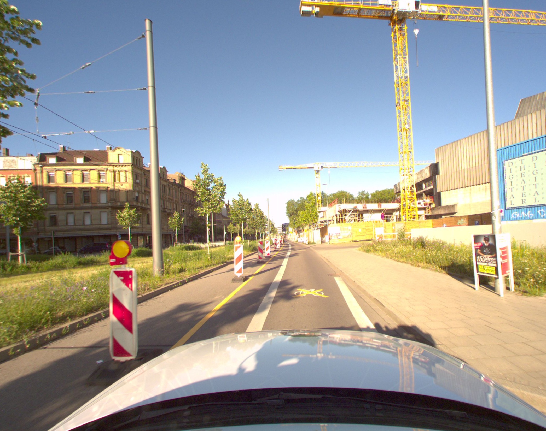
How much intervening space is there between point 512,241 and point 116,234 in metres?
53.8

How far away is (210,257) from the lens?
1464cm

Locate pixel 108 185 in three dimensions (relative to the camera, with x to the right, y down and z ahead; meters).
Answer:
(-30.54, -5.40, 51.51)

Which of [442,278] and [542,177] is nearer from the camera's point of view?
[442,278]

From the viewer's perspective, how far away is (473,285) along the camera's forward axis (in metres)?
5.46

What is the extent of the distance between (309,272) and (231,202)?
1744 centimetres

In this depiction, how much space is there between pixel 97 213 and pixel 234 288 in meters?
53.3

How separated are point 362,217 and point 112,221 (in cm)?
4898

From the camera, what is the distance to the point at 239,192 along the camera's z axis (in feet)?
85.6

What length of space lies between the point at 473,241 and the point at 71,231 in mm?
61290

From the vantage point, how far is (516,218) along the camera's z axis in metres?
20.4

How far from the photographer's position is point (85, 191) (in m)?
51.4

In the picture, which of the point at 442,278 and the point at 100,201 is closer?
the point at 442,278

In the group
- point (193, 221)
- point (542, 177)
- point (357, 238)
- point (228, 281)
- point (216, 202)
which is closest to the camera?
point (228, 281)

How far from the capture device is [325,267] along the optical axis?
12.0 metres

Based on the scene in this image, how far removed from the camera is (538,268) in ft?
18.1

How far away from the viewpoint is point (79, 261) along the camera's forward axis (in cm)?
1790

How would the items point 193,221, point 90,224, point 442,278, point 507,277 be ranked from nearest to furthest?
1. point 507,277
2. point 442,278
3. point 90,224
4. point 193,221

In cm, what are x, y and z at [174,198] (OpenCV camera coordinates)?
(-2563, -418, 7047)

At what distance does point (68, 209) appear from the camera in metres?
50.8

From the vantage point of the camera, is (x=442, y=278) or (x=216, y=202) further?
(x=216, y=202)

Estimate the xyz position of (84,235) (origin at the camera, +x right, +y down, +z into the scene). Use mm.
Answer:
(-33192, 3718, 48656)

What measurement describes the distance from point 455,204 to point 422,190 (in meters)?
14.8
